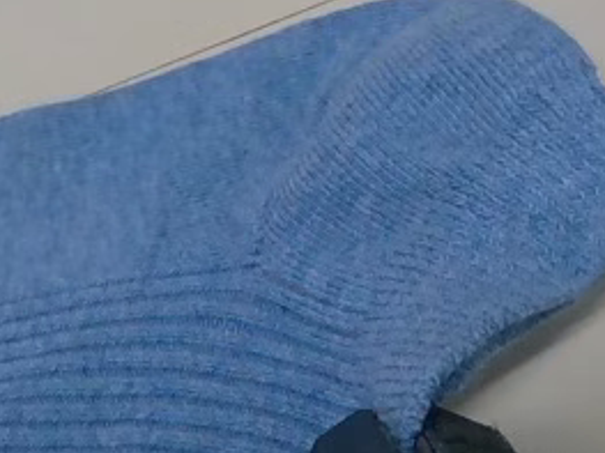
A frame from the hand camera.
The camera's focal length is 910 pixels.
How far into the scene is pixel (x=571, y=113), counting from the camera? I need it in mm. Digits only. 115
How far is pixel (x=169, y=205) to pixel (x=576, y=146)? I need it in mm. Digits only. 54
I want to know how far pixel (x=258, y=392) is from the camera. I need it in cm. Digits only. 10.6
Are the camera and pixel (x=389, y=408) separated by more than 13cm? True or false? false
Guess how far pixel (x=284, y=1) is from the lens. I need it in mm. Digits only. 182
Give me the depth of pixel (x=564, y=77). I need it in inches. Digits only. 4.6
